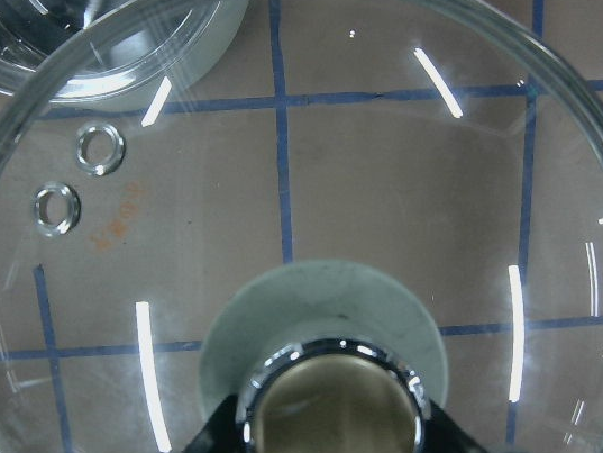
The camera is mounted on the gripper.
(1) closer to camera: the point at (207, 30) or the point at (576, 370)? Tell me briefly.
Solution: Should be the point at (207, 30).
(2) How do the point at (448, 120) and the point at (337, 371) compare, which is closer to the camera? Tell me briefly.
Solution: The point at (337, 371) is the nearer one.
(3) camera to the point at (245, 160) distance pls
(Unit: inches) Tell me briefly.
Solution: Around 19.3 inches.
